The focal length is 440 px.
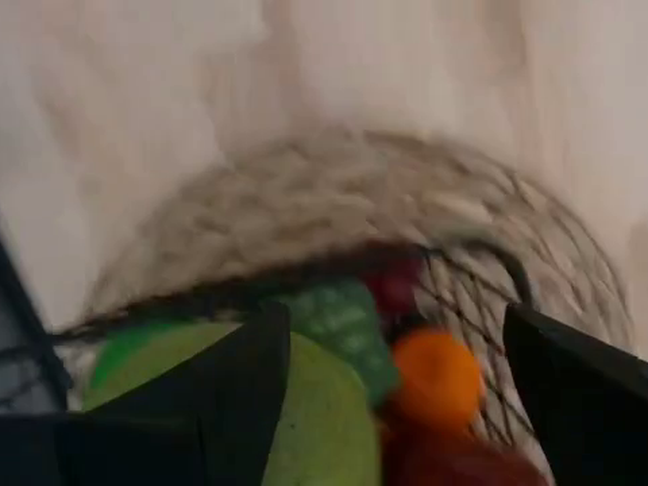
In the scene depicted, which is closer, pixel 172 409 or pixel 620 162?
pixel 172 409

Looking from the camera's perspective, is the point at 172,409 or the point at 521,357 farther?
the point at 521,357

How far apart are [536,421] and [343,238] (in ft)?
0.595

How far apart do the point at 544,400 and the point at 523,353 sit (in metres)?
0.011

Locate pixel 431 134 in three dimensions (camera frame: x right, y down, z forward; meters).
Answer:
(0.062, -0.062, 0.246)

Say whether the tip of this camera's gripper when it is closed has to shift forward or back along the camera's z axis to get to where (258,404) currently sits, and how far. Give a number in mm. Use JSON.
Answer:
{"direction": "back", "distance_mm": 27}

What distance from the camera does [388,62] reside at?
24.6cm

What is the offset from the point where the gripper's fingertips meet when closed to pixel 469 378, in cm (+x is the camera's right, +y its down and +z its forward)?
(4.2, 3.9, 7.5)

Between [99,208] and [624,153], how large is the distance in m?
0.321

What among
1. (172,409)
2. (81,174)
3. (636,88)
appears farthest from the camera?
(81,174)

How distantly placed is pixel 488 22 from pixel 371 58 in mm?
67

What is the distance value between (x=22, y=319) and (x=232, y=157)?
18.5 cm

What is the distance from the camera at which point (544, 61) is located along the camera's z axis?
9.32 inches

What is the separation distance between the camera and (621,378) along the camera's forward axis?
0.209 ft

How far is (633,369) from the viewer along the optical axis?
0.067 meters

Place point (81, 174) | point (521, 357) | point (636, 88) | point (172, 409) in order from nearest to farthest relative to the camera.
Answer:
point (172, 409), point (521, 357), point (636, 88), point (81, 174)

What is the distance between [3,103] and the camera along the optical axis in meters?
0.275

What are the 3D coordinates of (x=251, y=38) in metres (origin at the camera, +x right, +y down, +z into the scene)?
(-0.040, -0.115, 0.250)

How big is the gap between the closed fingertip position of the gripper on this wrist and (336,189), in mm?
157

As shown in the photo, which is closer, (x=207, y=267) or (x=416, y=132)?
(x=416, y=132)

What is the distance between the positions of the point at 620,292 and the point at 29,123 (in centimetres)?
37.5

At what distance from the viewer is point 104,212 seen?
11.18 inches

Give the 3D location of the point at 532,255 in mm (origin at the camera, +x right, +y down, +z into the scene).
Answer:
(125, 8, 252)

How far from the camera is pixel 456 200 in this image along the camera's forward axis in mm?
249

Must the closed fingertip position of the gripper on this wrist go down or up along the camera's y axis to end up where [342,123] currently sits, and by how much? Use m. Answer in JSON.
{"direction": "up", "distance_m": 0.089}

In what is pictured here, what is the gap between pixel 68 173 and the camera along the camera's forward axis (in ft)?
0.922

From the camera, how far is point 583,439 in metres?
0.072
